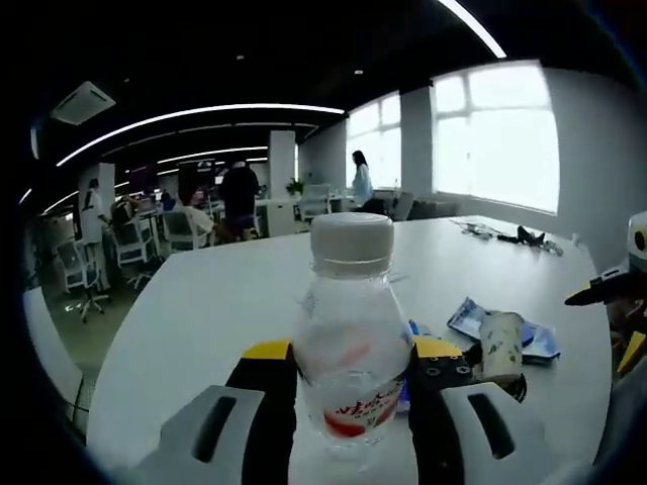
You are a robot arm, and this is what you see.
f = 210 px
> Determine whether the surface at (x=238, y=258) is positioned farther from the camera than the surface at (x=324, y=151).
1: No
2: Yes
1
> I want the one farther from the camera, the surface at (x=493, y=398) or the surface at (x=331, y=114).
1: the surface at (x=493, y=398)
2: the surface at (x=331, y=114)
2
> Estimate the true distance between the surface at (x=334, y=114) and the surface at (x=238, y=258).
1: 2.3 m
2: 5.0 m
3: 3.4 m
2
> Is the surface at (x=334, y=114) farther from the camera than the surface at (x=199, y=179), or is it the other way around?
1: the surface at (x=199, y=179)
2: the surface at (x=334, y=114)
2
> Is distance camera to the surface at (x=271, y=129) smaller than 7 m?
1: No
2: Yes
2
